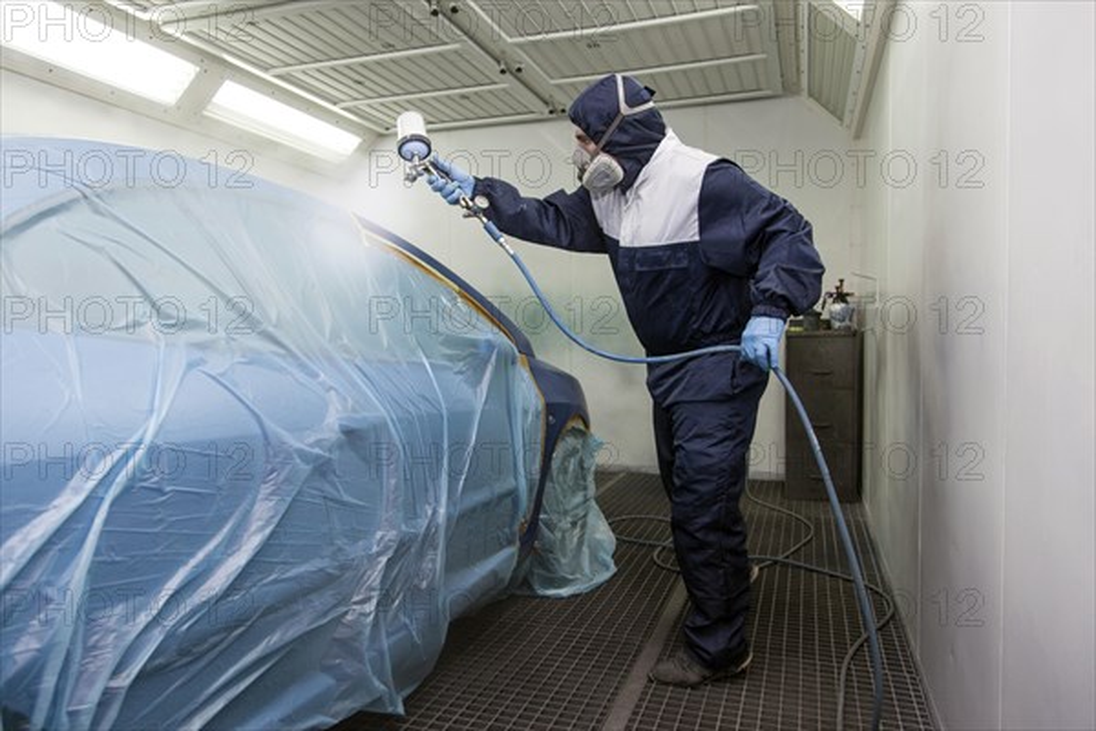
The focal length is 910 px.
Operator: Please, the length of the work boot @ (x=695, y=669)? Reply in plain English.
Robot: The true length of the work boot @ (x=695, y=669), not its pixel size, is 0.28 m.
